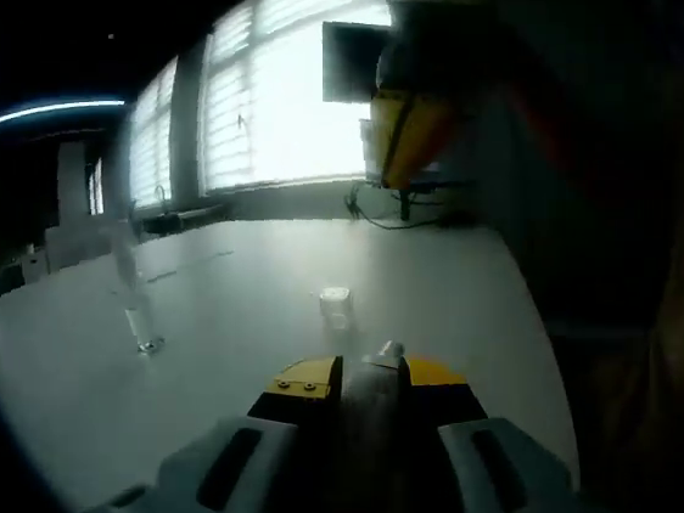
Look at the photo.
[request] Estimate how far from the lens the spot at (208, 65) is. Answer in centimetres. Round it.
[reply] About 167 cm
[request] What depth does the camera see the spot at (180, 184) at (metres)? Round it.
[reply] About 2.10 m
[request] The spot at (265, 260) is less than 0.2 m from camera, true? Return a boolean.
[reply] False
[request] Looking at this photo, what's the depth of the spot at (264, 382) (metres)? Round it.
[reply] About 0.16 m
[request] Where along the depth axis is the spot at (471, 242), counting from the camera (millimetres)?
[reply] About 466 mm
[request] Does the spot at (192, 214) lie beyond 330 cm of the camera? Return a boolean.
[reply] False
